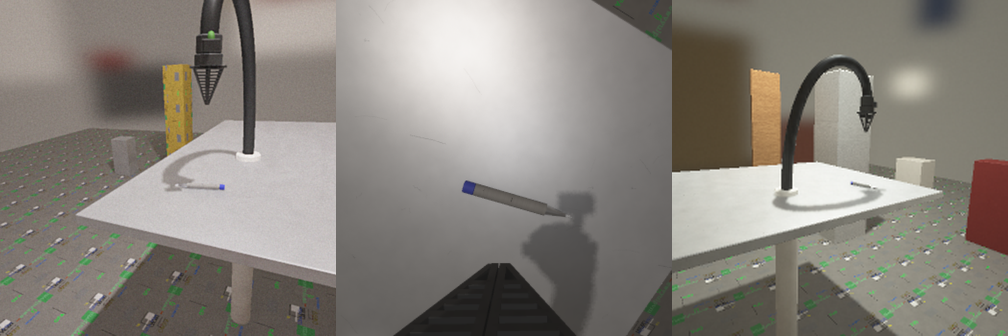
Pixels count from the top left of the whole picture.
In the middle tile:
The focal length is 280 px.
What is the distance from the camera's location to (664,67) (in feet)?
1.102

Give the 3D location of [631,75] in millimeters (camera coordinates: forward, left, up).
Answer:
(339, -155, 113)

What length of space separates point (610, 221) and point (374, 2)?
15.40 inches

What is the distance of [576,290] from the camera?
0.393 metres

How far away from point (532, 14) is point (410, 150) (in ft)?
0.719

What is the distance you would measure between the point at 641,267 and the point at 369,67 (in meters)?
0.436

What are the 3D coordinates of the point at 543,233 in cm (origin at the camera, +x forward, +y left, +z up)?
(37.9, -5.3, -8.8)

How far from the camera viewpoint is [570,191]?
367 millimetres

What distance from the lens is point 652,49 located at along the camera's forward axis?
33.2 cm

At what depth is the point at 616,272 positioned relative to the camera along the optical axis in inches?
15.23

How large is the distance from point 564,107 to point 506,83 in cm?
7.7

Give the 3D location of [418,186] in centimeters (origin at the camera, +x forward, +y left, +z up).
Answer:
(37.1, 10.9, -2.4)

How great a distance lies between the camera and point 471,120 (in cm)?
35.4

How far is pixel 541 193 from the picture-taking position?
0.369 m

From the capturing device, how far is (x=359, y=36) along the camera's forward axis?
340mm

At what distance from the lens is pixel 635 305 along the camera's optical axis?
0.396 m
